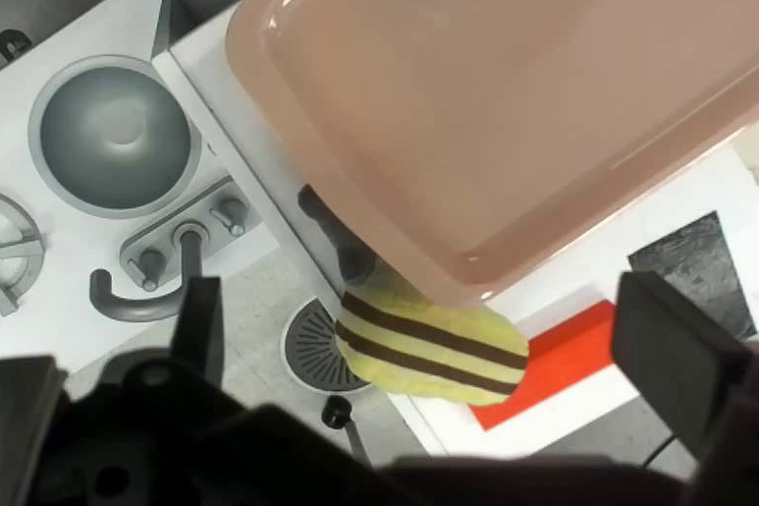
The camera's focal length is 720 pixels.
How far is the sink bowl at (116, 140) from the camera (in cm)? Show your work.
Actual span ≈ 15.6 cm
Edges: (63, 71), (156, 209)
Apparent span = √((156 − 63)² + (209 − 71)²) = 166 px
Distance = focal length × actual span ÷ apparent span = 720 × 15.6 ÷ 166 = 67.7 cm
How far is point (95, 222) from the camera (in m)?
0.719
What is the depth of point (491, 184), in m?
0.271
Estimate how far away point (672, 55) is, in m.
0.258
